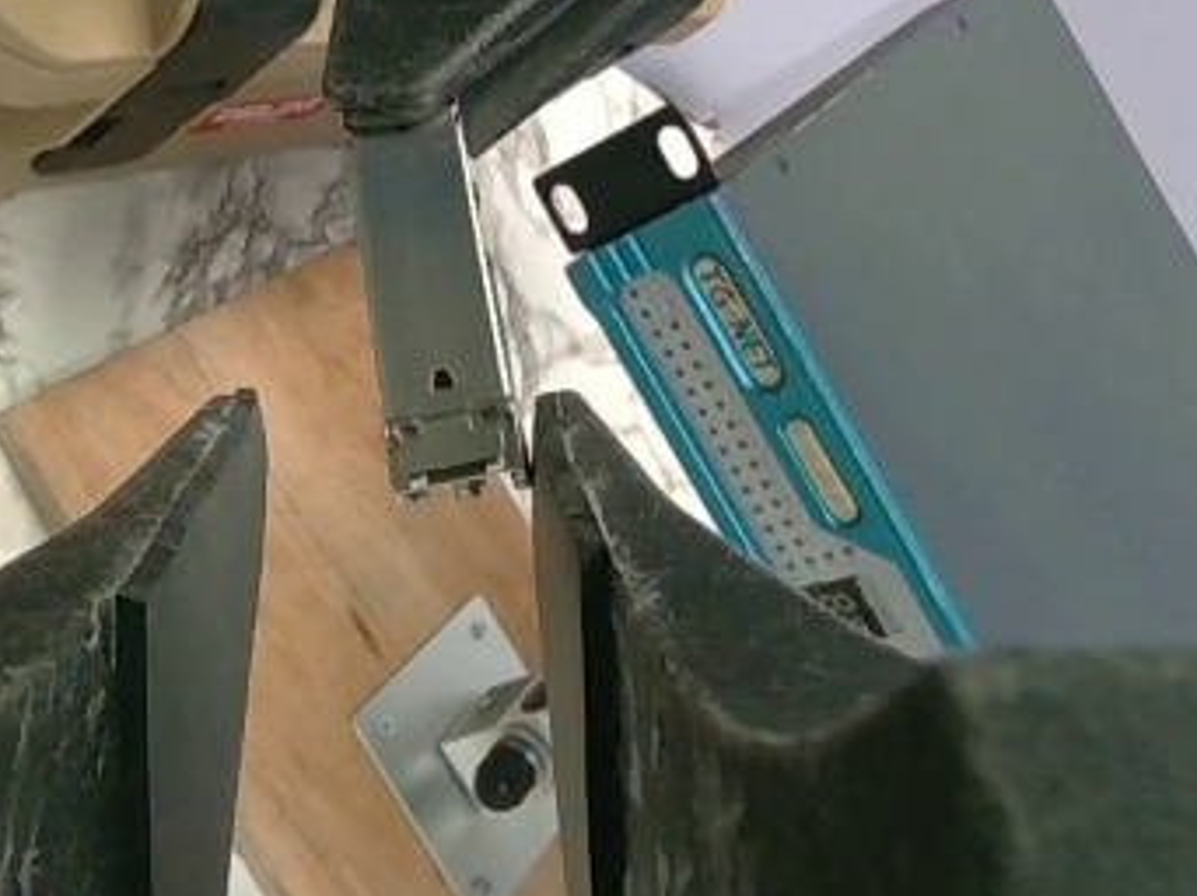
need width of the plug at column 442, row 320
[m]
Approximately 0.013 metres.
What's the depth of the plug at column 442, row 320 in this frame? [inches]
Approximately 5.7 inches.
